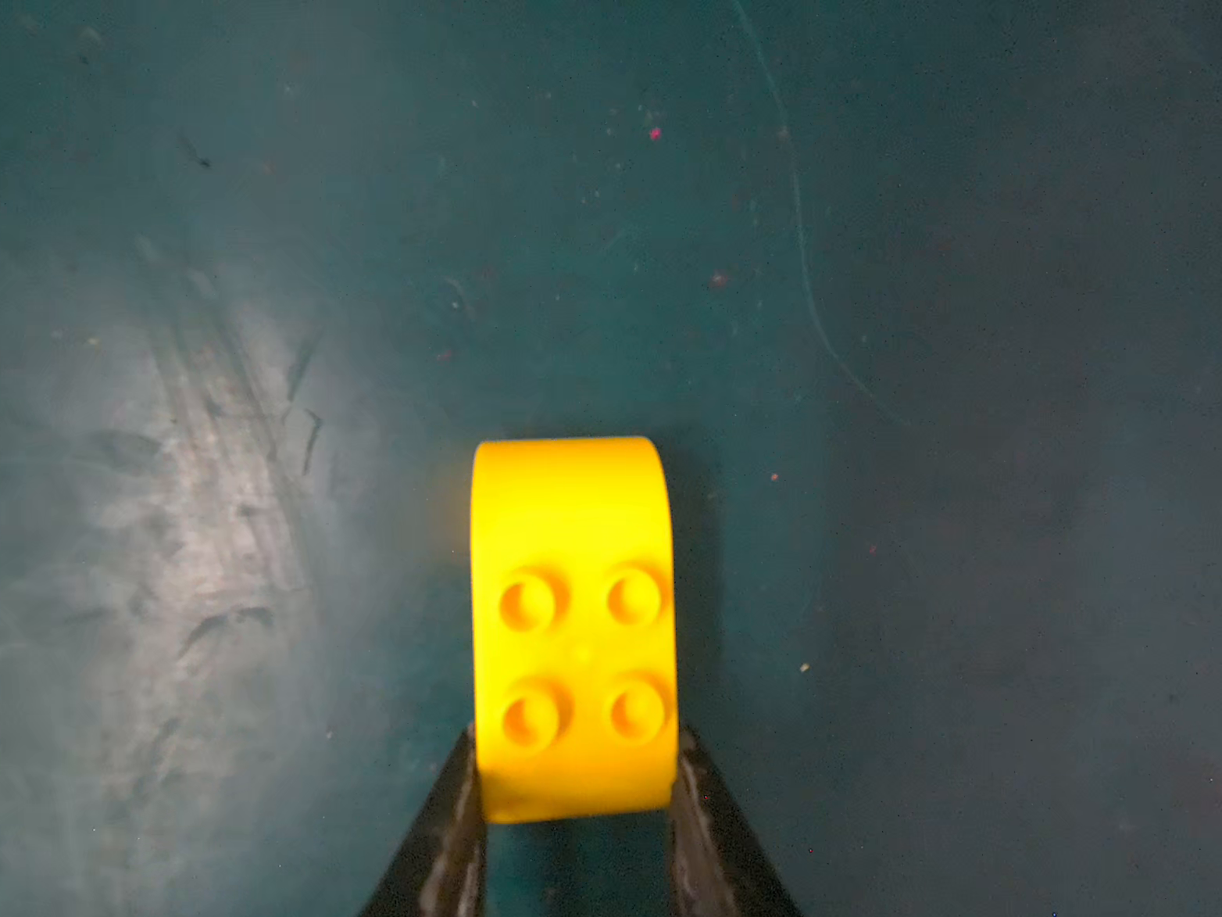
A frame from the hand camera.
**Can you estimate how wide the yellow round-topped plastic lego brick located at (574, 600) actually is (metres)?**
0.032 m

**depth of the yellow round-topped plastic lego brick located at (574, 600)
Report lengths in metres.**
0.084 m

